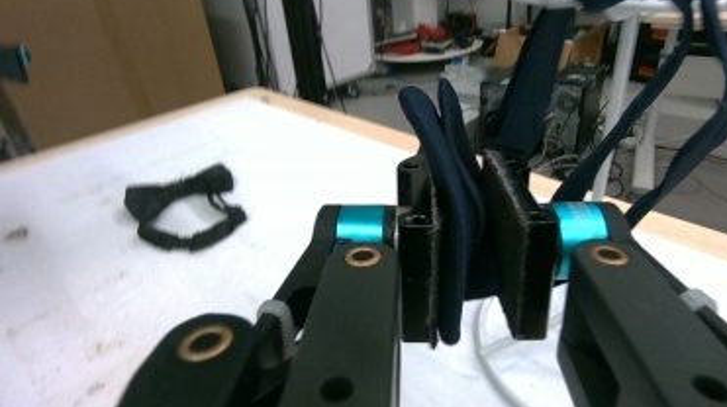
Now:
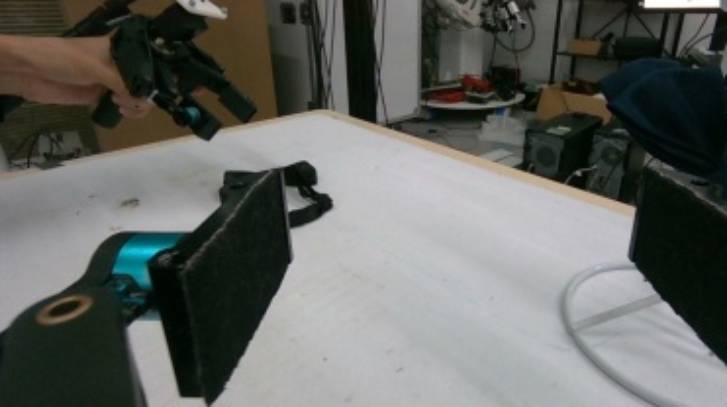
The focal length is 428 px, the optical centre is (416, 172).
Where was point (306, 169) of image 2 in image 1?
[219, 175]
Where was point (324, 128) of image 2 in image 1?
[249, 115]
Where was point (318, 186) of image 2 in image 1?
[233, 194]
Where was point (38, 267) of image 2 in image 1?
out of view
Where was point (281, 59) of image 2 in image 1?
[219, 22]
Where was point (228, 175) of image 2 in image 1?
[129, 192]
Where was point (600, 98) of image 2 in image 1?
hidden
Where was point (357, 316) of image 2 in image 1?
hidden
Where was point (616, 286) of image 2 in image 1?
hidden
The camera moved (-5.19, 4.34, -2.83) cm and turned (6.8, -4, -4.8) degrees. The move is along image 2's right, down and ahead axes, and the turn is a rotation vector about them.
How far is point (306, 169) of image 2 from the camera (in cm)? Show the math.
In image 1: (219, 175)
Lens distortion: small
Without the rotation = (219, 175) rotated by (-6.8, 4, 4.8) degrees = (251, 210)
Disparity in x = 251 - 306 = -55 px
Pixels from centre = 251 - 416 = -165 px
Depth = (focal length * move right - pixels from centre * move ahead) / disparity = (428 * (-5.19) - (-165) * (-2.83)) / (-55) = (-2221.32 - 466.95) / (-55) = -2688.27 / (-55) = 48.9 cm
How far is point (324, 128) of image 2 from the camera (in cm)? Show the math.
In image 1: (249, 115)
Lens distortion: small
Without the rotation = (249, 115) rotated by (-6.8, 4, 4.8) degrees = (287, 155)
Disparity in x = 287 - 324 = -37 px
Pixels from centre = 287 - 416 = -129 px
Depth = (focal length * move right - pixels from centre * move ahead) / disparity = (428 * (-5.19) - (-129) * (-2.83)) / (-37) = (-2221.32 - 365.07) / (-37) = -2586.39 / (-37) = 69.9 cm
